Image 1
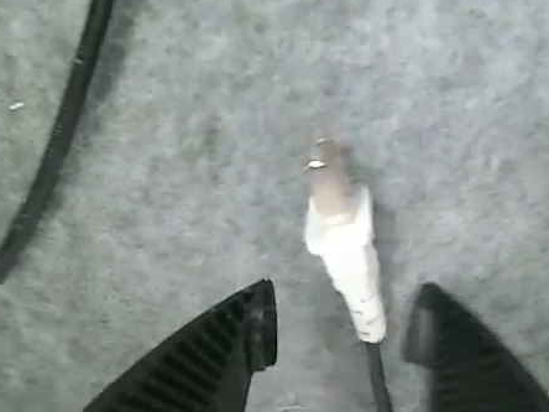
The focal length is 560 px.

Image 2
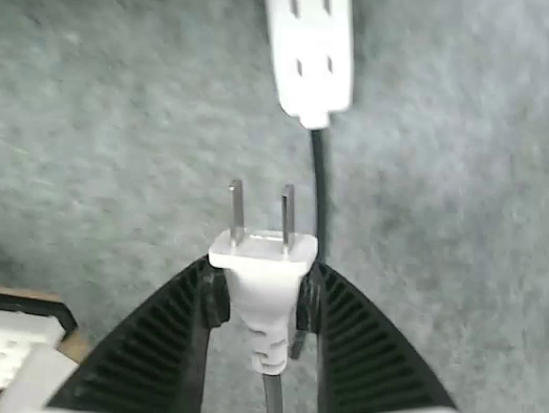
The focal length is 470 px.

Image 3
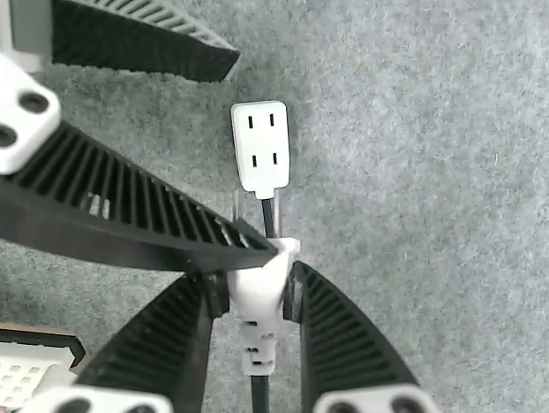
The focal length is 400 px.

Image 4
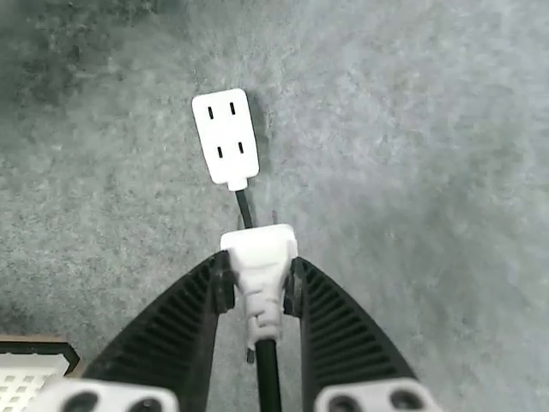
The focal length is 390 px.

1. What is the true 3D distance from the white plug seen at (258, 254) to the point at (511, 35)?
Close to 224 millimeters.
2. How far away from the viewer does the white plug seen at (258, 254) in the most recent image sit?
About 130 millimeters.
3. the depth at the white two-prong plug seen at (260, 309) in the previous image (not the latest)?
121 millimeters, roughly.
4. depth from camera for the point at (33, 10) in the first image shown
Close to 128 millimeters.
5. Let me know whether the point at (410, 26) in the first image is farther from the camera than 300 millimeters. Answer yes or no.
No.
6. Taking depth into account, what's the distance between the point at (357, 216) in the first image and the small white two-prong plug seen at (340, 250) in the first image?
It comes to 10 millimeters.
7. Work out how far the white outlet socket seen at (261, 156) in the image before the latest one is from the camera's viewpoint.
About 224 millimeters.
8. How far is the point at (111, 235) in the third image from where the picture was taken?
76 millimeters, roughly.
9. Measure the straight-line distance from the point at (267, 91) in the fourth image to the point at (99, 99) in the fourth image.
About 94 millimeters apart.
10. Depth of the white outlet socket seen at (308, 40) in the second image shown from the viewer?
Roughly 174 millimeters.
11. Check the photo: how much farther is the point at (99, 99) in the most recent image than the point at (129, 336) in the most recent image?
126 millimeters behind.
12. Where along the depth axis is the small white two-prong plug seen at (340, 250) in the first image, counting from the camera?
142 millimeters.
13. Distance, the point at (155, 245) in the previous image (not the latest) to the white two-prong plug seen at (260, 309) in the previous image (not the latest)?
My estimate is 51 millimeters.
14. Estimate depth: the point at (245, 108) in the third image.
Roughly 215 millimeters from the viewpoint.
